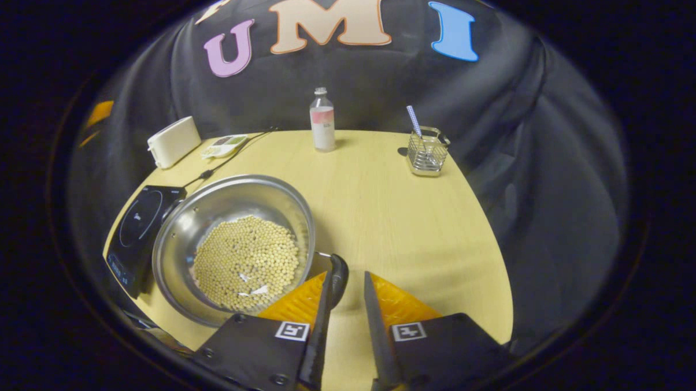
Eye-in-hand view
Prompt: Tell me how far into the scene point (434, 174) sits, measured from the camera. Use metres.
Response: 0.430 m

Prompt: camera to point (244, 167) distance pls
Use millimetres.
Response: 463 mm

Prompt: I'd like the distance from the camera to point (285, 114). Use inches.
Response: 24.5 in

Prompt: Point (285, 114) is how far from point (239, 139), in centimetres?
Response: 20.6 cm

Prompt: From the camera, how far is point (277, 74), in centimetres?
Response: 49.6 cm

